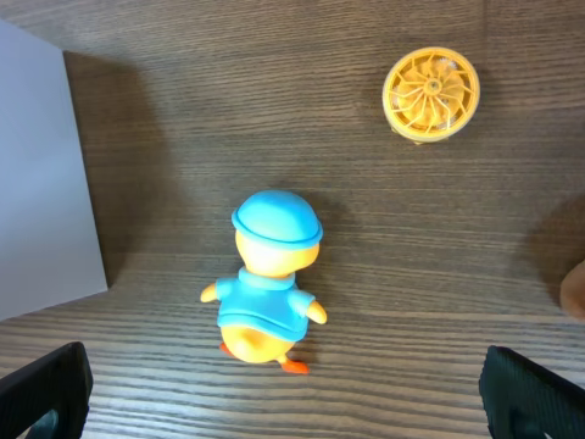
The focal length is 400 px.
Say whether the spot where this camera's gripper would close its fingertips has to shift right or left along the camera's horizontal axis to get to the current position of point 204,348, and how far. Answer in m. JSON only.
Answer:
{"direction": "left", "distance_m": 0.062}

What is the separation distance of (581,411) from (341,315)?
0.646 ft

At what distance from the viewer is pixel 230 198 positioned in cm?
27.4

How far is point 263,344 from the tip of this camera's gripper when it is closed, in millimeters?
134

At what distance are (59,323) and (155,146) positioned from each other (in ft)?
0.530

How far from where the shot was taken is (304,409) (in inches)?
10.46

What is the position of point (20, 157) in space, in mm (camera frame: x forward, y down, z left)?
(243, -39, 170)

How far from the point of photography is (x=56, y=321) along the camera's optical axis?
0.310 metres

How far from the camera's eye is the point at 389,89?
0.741ft

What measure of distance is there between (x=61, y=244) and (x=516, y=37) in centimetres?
31.4

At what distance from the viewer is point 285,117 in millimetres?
264

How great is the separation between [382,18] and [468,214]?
0.133 meters

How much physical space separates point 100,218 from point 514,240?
11.23 inches

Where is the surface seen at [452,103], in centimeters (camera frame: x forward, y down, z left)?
(21.8, -6.4, -8.8)

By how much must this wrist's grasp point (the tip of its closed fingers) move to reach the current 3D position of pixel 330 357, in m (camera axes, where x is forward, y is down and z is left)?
(0.166, 0.057, -0.026)

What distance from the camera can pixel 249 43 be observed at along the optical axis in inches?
10.56

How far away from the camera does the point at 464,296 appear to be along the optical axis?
0.241m

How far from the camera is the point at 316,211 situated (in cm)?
26.0

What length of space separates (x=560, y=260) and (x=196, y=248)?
0.751 feet

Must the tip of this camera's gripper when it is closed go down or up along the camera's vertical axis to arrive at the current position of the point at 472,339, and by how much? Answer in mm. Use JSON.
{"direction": "down", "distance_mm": 39}

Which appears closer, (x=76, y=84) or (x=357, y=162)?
(x=357, y=162)

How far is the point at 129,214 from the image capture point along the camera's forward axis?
29.2cm

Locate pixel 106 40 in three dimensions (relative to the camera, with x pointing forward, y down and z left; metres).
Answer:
(0.294, -0.134, 0.140)

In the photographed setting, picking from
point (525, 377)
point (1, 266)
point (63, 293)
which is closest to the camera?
point (525, 377)

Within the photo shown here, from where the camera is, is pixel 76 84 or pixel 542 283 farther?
pixel 76 84

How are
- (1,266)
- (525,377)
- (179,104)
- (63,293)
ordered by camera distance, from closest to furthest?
(525,377) < (1,266) < (63,293) < (179,104)
